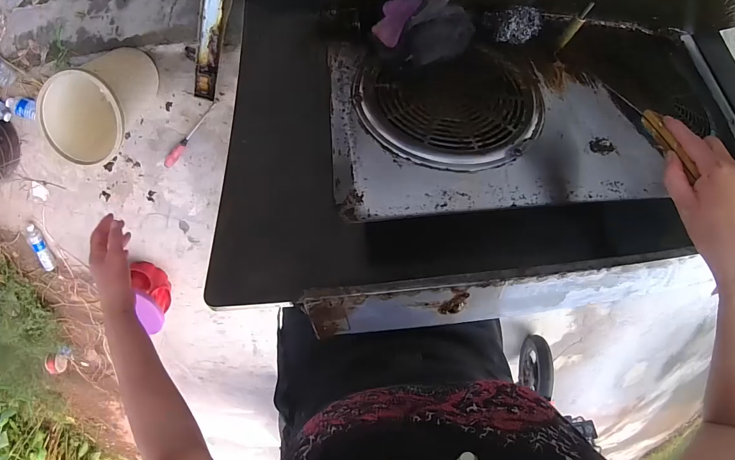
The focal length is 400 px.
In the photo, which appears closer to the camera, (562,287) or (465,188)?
(562,287)

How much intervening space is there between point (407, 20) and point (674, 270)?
401mm

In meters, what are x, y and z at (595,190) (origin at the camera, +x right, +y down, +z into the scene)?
(0.264, -0.049, 0.401)

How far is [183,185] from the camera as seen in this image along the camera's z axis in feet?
3.74

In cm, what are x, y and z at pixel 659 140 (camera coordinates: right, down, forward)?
(25.9, -8.4, 27.2)

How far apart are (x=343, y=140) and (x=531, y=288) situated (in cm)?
25.4

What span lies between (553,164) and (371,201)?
0.22 m

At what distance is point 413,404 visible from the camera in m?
0.27

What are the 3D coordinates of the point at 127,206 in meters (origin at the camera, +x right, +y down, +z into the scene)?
(-0.793, -0.090, 1.138)

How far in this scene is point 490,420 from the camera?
245 mm

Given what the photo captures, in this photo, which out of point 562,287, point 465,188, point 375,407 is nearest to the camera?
point 375,407

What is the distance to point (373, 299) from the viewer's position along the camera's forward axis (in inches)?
12.19

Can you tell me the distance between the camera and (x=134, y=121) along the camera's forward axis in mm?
968

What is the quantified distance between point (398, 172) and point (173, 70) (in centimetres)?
82.7

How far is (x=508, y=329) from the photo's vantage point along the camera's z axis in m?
1.63

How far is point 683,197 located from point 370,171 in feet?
1.02

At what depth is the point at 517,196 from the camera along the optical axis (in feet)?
1.32

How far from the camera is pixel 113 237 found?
0.41m

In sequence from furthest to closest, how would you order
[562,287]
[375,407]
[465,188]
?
[465,188] → [562,287] → [375,407]

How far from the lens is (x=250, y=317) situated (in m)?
1.52

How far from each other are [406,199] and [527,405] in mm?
235
